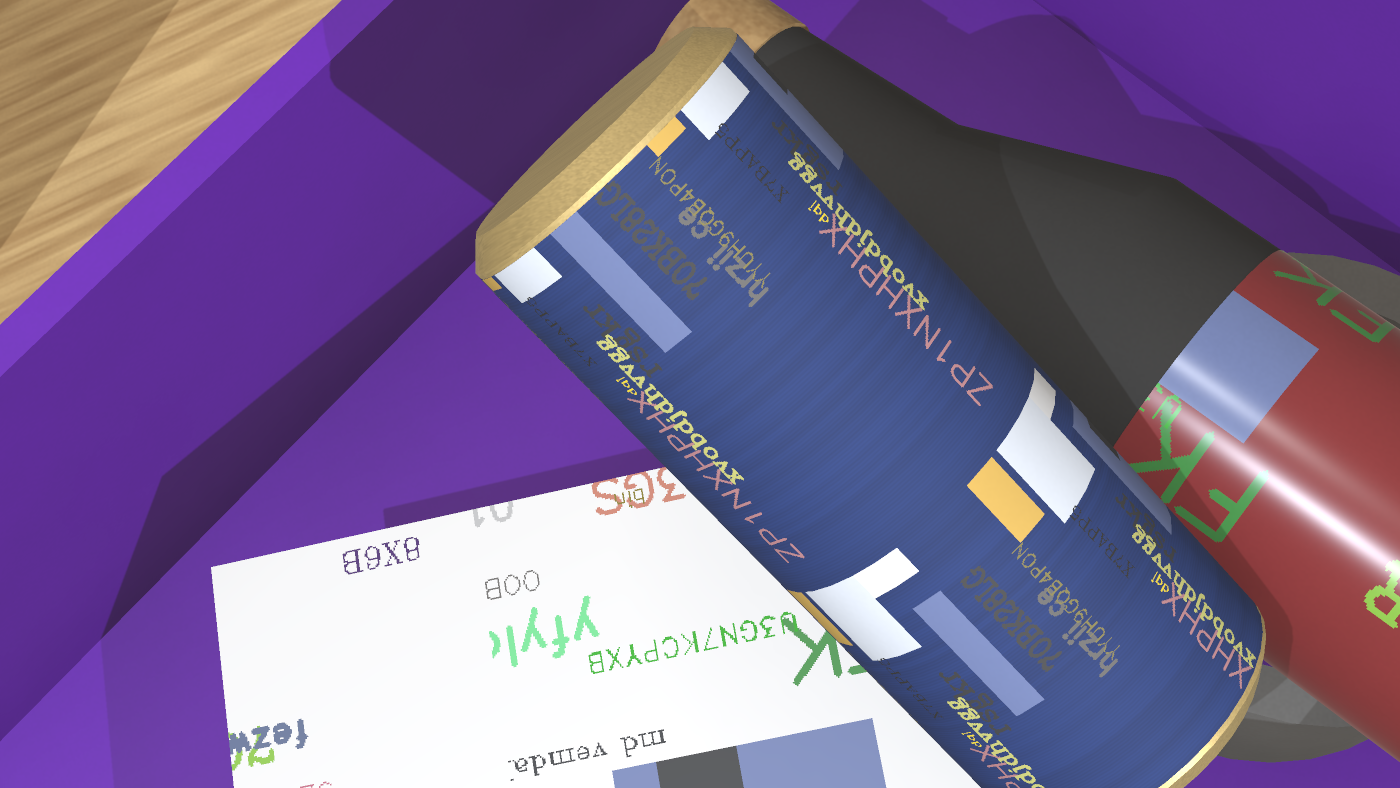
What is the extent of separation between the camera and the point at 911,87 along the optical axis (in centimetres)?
46.3

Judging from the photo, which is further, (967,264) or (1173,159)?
(1173,159)

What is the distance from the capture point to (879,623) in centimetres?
29.7

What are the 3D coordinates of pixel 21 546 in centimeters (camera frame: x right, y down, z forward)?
(-12.6, 2.8, 36.7)

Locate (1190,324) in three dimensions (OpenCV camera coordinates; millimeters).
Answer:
(81, -12, 328)

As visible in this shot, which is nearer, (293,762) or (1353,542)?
(1353,542)

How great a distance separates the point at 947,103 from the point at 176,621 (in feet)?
0.688

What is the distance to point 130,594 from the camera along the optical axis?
1.385 ft

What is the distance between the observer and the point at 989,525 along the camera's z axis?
28.8cm

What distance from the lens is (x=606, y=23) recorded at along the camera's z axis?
1.381 feet

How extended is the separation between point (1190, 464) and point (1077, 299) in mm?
33

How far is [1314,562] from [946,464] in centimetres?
7.4

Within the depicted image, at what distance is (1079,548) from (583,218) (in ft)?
0.290

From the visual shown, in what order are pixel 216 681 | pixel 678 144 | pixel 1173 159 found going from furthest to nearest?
pixel 1173 159 > pixel 216 681 > pixel 678 144

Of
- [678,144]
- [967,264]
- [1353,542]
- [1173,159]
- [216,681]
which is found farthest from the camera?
[1173,159]

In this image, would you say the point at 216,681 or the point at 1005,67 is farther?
the point at 1005,67

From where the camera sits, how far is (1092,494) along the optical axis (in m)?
0.296

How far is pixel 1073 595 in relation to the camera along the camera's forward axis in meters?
0.292

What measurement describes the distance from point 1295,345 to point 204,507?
8.97 inches

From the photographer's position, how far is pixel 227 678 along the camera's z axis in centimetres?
36.4

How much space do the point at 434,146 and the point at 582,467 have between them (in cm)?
8.2

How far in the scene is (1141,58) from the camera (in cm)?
45.5

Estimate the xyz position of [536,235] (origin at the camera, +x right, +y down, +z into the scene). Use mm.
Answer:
(-23, -22, 277)
